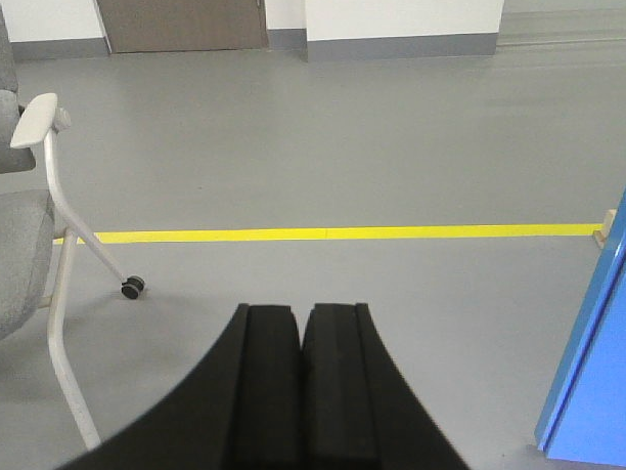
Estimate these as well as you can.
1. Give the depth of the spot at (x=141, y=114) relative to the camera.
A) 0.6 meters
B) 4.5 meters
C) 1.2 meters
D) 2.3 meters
D)
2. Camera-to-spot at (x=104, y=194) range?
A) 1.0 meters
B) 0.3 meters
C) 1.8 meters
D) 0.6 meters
C)
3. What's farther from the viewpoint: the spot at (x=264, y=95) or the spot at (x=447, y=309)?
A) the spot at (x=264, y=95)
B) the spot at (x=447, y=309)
A)
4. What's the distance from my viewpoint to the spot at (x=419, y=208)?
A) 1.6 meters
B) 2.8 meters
A)
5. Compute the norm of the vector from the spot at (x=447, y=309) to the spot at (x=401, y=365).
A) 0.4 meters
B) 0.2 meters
B)
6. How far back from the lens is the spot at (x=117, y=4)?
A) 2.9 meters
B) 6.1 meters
A)
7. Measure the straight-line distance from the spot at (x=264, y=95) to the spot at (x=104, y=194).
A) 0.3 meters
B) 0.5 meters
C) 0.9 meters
C)
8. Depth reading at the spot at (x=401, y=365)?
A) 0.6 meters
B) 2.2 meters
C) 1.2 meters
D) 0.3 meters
C)
